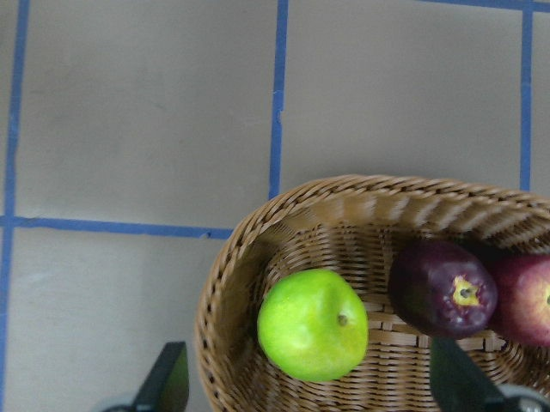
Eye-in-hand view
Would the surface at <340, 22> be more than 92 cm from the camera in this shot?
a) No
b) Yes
a) No
